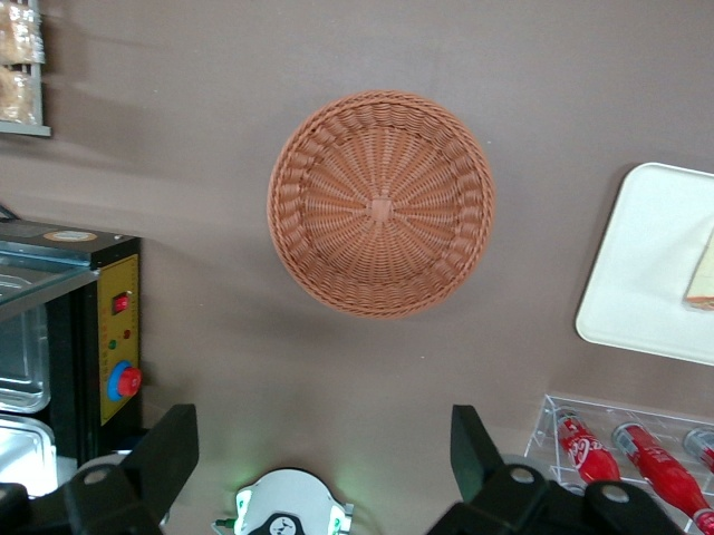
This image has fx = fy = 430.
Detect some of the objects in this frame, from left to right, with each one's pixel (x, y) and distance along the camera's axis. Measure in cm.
- clear plastic container: [25, 380], 59.0 cm
- clear plastic container: [27, 447], 61.3 cm
- gray metal rack: [34, 70], 56.0 cm
- black yellow oven: [70, 375], 55.6 cm
- round wicker basket: [380, 204], 59.9 cm
- red soda bottle: [587, 454], 58.0 cm
- clear plastic bin: [601, 419], 68.2 cm
- white tray: [659, 229], 60.2 cm
- red soda bottle: [667, 477], 57.9 cm

